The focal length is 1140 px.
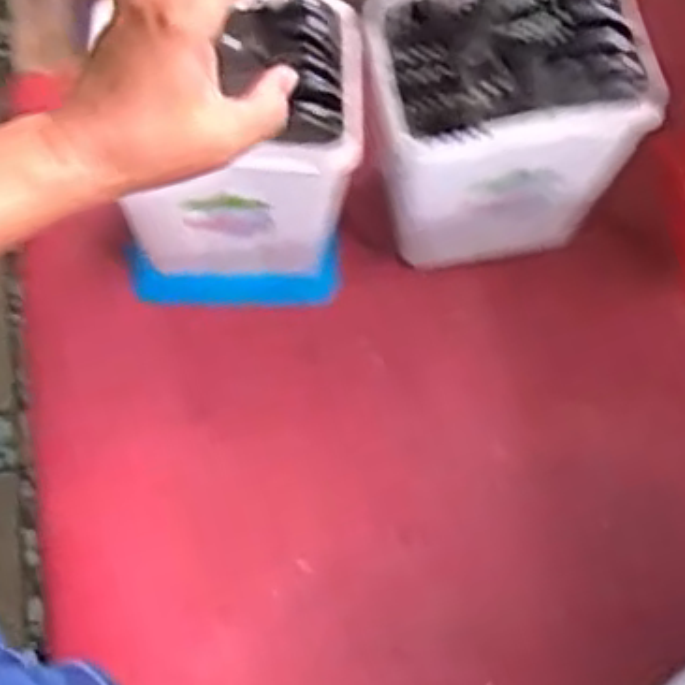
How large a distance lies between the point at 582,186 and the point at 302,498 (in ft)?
0.72

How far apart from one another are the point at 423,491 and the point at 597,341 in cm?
13.5

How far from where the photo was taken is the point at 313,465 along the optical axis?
62.9 centimetres

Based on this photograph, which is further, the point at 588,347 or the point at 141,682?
the point at 588,347

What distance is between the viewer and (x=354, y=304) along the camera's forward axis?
2.160 ft

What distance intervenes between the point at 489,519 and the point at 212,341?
0.18 metres

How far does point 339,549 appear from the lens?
616mm

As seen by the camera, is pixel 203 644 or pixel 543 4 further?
pixel 203 644

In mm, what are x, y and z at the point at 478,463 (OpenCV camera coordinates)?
(74, 66, 638)

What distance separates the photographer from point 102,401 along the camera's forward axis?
0.62 metres

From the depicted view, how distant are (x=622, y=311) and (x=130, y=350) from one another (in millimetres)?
282

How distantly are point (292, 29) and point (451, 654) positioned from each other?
323mm

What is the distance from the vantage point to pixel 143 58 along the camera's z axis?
1.369 ft

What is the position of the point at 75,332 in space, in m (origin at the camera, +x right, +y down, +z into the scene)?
(-0.149, -0.006, 0.631)

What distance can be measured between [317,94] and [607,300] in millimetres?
249

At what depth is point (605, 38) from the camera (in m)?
0.52

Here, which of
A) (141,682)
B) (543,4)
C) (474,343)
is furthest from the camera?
(474,343)

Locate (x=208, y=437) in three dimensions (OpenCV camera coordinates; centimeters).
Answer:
(-7.4, 5.2, 62.7)

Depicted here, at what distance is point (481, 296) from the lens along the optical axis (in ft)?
2.20

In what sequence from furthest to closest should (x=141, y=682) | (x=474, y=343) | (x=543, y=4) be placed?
(x=474, y=343), (x=141, y=682), (x=543, y=4)

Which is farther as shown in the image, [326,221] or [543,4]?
[326,221]

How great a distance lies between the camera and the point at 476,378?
2.146 feet

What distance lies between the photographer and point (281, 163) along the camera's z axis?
0.51 metres
